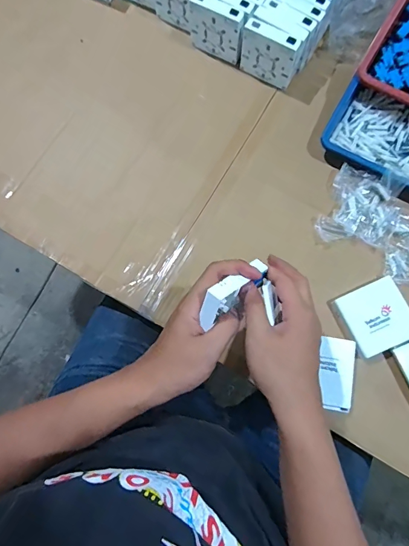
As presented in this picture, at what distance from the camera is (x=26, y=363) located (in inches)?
49.28

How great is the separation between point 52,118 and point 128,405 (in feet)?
1.57

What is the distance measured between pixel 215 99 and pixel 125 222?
0.25 m

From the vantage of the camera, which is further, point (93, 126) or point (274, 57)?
point (93, 126)

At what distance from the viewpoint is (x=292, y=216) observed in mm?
604

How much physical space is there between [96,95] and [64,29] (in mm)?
137

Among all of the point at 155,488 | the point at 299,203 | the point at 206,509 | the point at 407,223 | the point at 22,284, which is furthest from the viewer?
the point at 22,284

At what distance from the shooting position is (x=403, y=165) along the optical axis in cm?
55.6

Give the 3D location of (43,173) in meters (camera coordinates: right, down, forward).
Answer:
(-0.253, -0.156, 0.594)

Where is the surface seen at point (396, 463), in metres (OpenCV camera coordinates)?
(0.247, 0.245, 0.493)

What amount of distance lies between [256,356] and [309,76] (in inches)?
19.00

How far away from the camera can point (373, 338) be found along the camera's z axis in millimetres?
496

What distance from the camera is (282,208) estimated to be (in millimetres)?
609

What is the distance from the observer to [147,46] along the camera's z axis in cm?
63.8

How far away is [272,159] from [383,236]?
205mm

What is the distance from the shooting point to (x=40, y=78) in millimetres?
623

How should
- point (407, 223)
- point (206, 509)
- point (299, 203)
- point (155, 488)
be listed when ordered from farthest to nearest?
point (299, 203), point (407, 223), point (206, 509), point (155, 488)

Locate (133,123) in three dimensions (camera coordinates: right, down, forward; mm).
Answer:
(-116, -246, 618)

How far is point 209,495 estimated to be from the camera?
13.94 inches

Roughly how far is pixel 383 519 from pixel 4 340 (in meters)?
1.28

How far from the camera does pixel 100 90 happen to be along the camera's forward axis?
62.2 centimetres

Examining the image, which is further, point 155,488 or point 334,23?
point 334,23

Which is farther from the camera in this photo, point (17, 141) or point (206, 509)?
point (17, 141)
